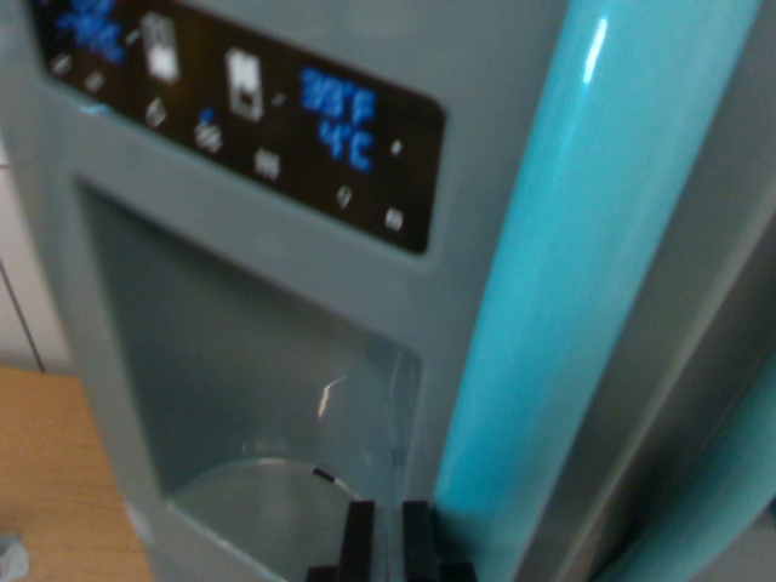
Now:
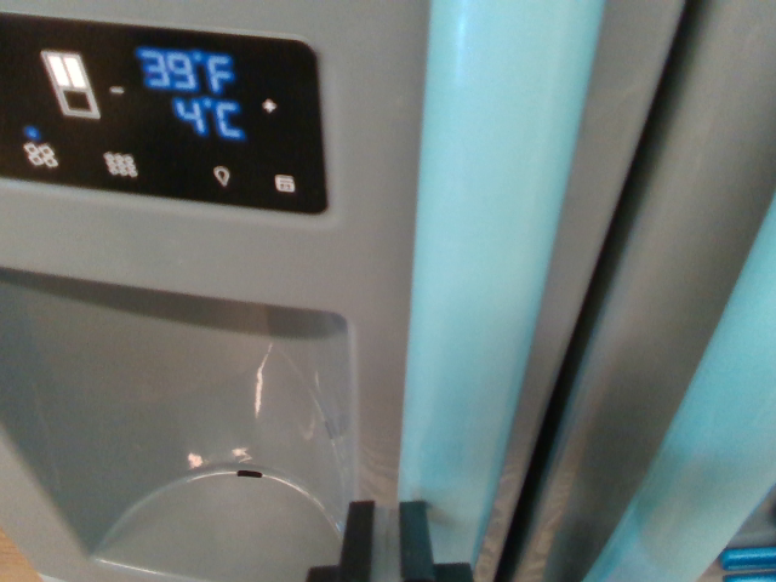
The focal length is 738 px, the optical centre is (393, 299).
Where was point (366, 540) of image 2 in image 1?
on the gripper
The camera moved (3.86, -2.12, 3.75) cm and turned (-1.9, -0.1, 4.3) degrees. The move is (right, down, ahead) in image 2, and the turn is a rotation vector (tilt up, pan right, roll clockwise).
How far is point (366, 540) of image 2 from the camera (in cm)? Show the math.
Match in image 1: it moves with the camera, so can't triangulate
Depth by eye ≈ 13.0 cm
